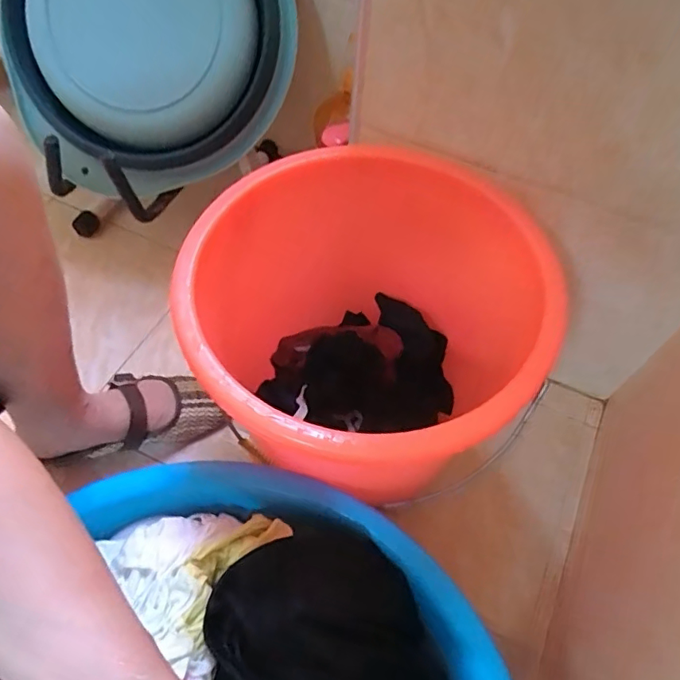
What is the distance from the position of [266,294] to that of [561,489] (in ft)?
1.461

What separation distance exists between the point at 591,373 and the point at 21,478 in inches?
24.45

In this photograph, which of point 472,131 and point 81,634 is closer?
point 81,634

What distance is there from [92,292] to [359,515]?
0.544 meters

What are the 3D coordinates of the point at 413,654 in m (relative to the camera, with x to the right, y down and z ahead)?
(0.058, 0.248, 0.406)

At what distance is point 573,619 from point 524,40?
530mm

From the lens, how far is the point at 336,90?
736 millimetres

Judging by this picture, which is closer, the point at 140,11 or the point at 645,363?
the point at 645,363

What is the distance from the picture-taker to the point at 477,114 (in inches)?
20.74

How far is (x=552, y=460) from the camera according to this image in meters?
0.689

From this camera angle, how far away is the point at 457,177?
0.512m

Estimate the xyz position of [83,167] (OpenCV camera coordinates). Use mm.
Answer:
(-337, -226, 726)

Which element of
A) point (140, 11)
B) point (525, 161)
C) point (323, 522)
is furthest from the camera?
point (140, 11)

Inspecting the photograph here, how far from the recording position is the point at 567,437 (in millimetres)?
705

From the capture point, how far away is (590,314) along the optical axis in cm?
61.1

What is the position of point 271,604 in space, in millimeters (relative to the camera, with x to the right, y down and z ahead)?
(-51, 200, 395)

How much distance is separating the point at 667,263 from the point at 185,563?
0.529 m

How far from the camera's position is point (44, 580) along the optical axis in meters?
0.260

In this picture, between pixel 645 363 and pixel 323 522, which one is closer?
pixel 323 522

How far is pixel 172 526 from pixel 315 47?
0.614 metres

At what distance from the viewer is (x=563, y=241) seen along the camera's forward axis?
1.834 ft

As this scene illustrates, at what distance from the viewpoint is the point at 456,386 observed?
2.179 ft

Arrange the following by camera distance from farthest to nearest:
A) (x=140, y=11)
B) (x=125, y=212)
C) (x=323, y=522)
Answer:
(x=125, y=212), (x=140, y=11), (x=323, y=522)
